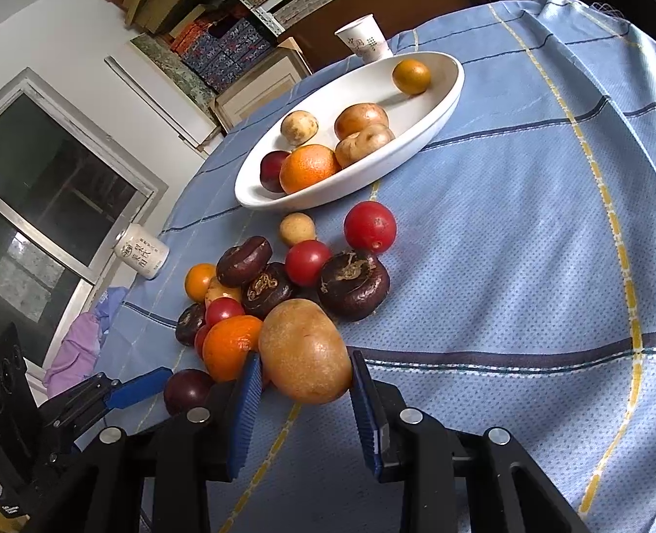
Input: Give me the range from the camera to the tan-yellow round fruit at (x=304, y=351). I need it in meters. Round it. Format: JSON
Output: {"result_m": 0.10}
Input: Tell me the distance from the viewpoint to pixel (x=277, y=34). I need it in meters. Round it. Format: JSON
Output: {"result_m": 1.10}
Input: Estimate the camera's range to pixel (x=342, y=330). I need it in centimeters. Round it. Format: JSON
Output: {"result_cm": 17}
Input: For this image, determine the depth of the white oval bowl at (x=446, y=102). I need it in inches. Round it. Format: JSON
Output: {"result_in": 7}
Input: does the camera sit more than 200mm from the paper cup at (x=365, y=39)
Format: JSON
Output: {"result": true}
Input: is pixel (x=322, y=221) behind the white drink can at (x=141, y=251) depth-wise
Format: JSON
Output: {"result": false}
